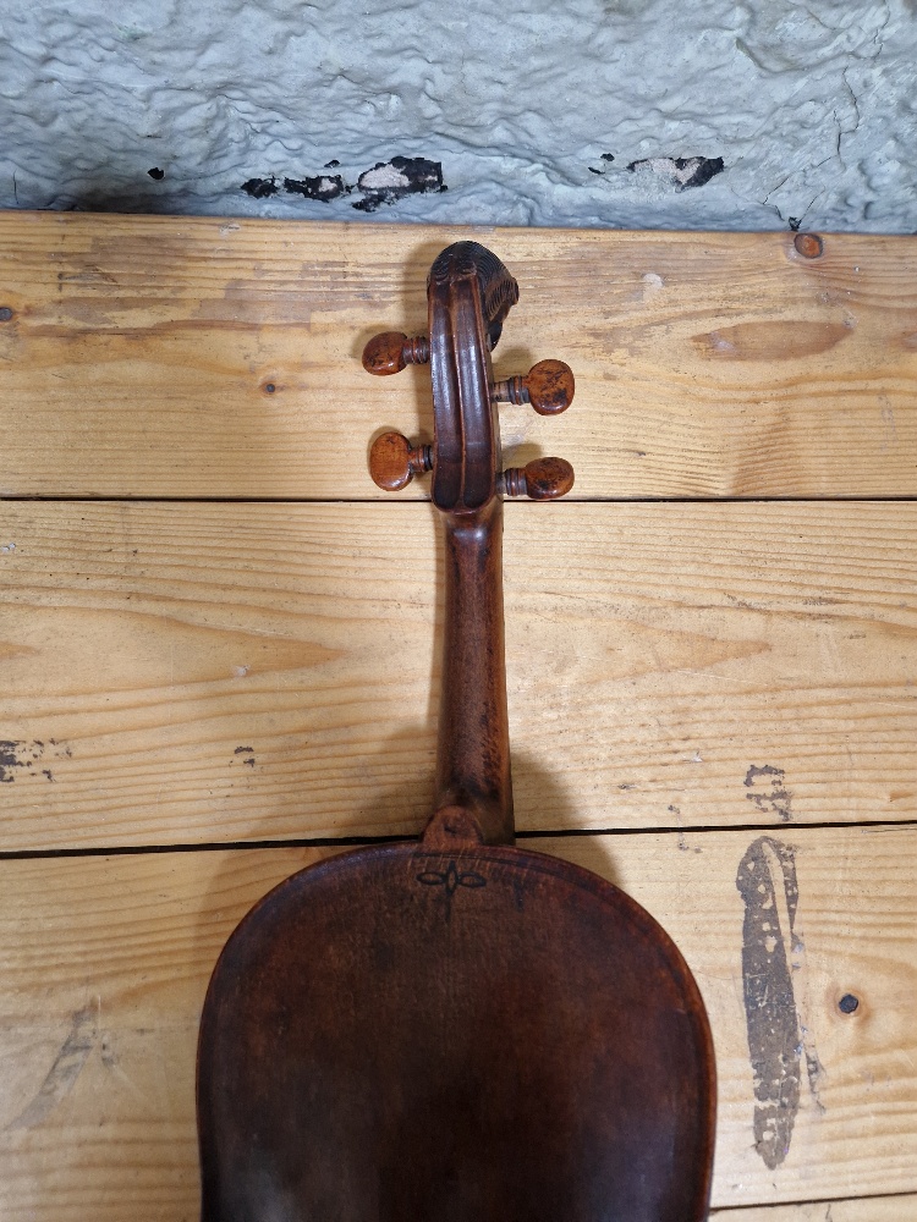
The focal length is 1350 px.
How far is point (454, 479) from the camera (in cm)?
47.7
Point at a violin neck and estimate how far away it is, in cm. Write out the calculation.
Position in the image: (476, 677)
Endpoints: (471, 513), (488, 843)
Span in pixels = √((488 - 471)² + (843 - 513)²) = 330 px
True span ≈ 11.9 cm
Distance from the camera = focal length · true span / span in pixels = 1350 · 11.9 / 330 = 48.7 cm
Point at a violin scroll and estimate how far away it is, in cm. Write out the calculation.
Position in the image: (468, 391)
Endpoints: (459, 242), (476, 518)
Span in pixels = √((476 - 459)² + (518 - 242)²) = 277 px
True span ≈ 9.6 cm
Distance from the camera = focal length · true span / span in pixels = 1350 · 9.6 / 277 = 46.8 cm
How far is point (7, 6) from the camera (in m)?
0.453
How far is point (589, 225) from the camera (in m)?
0.558
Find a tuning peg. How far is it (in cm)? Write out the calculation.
Position in the image: (539, 387)
Endpoints: (493, 394), (574, 384)
Span in pixels = √((574 - 493)² + (394 - 384)²) = 82 px
True span ≈ 2.8 cm
Distance from the camera = focal length · true span / span in pixels = 1350 · 2.8 / 82 = 46.1 cm
